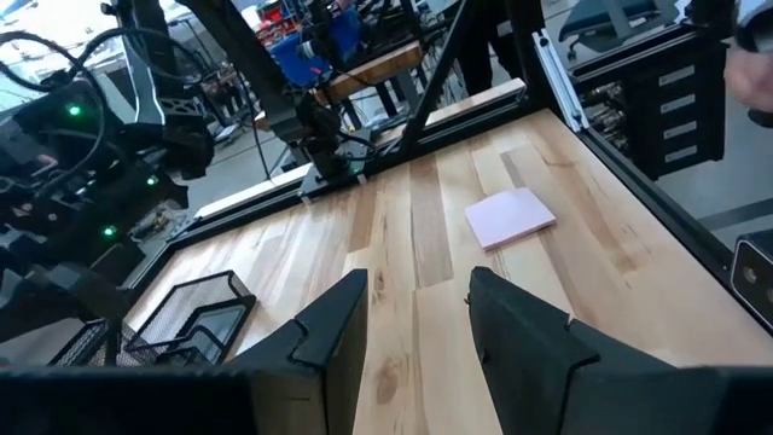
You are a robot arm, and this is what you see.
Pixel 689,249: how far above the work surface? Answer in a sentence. Relative to the work surface, the height of pixel 689,249 is 0.0 cm.
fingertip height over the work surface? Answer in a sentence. The fingertips are 19.1 cm off the work surface.
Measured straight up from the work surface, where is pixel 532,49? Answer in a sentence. Relative to the work surface, the height of pixel 532,49 is 9.1 cm.
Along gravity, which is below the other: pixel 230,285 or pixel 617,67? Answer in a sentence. Of pixel 230,285 and pixel 617,67, pixel 617,67 is lower.
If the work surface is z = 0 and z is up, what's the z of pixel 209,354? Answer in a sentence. Pixel 209,354 is 1.8 cm above the work surface.
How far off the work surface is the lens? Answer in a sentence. The lens's height over the work surface is 26.4 cm.
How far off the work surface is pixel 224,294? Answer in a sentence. Measured up from the work surface, pixel 224,294 is at 2.3 cm.
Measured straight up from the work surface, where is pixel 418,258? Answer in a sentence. Relative to the work surface, the height of pixel 418,258 is 0.0 cm.
